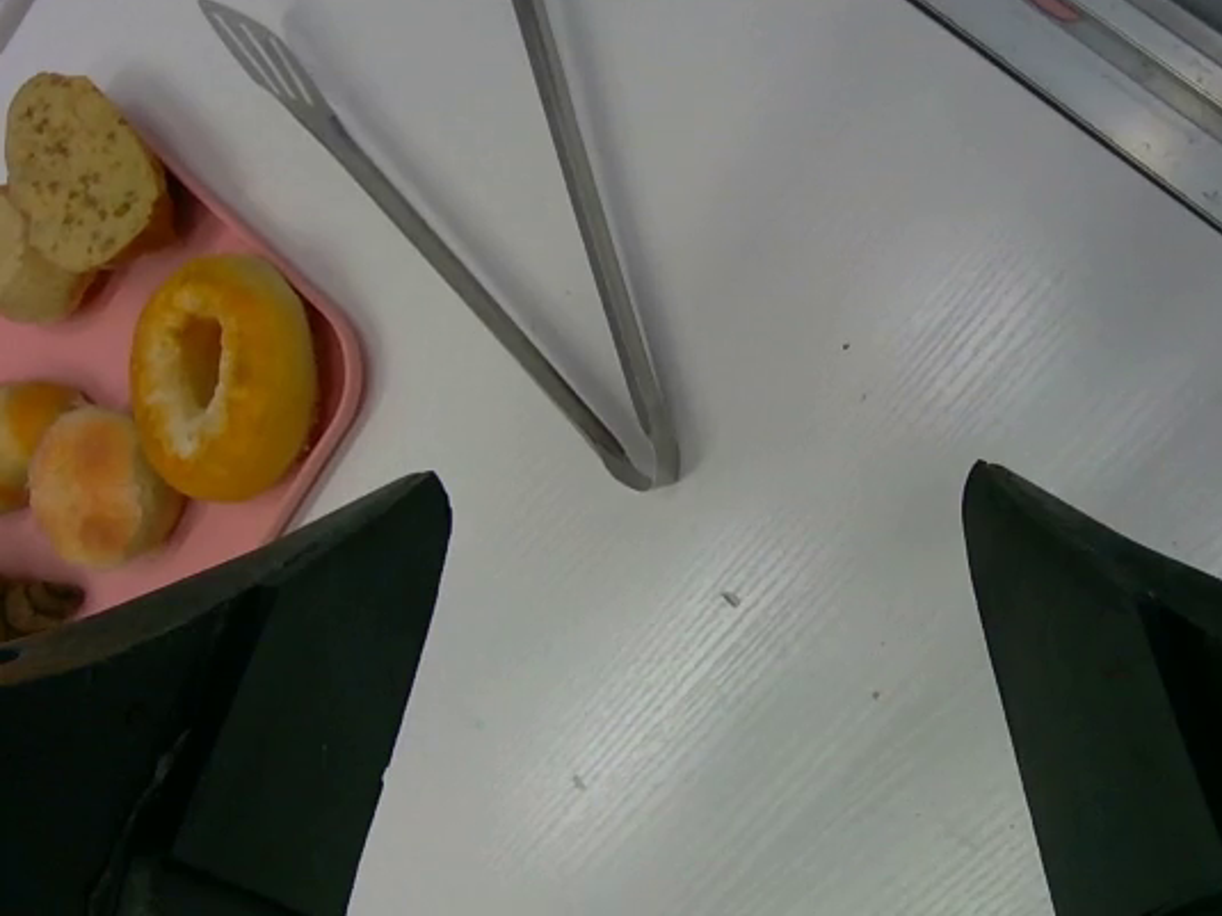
Query: Edge to edge, how wide is the round bun at [103, 505]?
A: 0.165 m B: 0.051 m C: 0.295 m D: 0.092 m
Result: B
Query: So how far away from us is the round bun at [103, 505] in this picture?
A: 1.487 m B: 0.731 m C: 0.359 m D: 0.176 m
Result: C
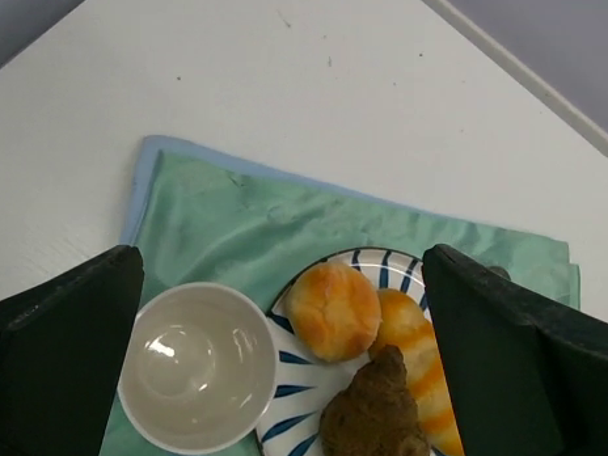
Query: So how far away from us is the round bun at [332, 300] in this picture?
A: 0.343 m B: 0.682 m
Result: A
